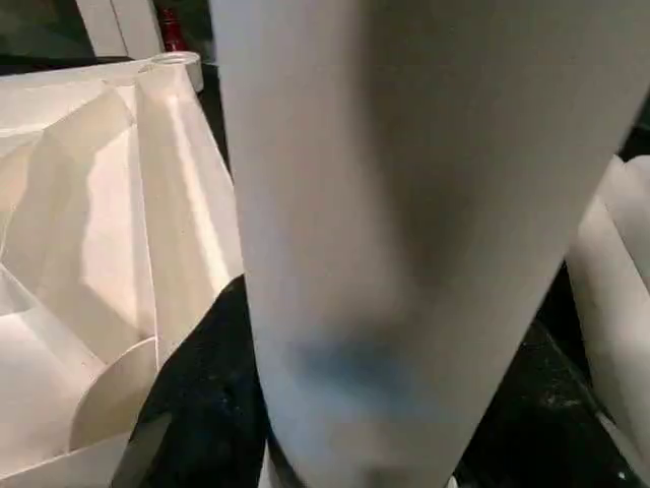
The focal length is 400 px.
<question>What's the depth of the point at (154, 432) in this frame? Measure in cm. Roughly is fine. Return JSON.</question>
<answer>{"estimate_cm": 6}</answer>
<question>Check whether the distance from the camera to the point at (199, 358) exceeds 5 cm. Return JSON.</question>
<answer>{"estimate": true}</answer>
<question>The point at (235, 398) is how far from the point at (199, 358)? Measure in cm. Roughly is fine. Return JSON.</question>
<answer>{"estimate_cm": 1}</answer>
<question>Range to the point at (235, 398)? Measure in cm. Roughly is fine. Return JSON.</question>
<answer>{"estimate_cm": 7}</answer>
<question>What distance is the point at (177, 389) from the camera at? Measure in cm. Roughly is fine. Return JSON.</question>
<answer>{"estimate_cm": 7}</answer>
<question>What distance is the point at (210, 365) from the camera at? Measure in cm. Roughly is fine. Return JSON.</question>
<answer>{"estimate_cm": 7}</answer>
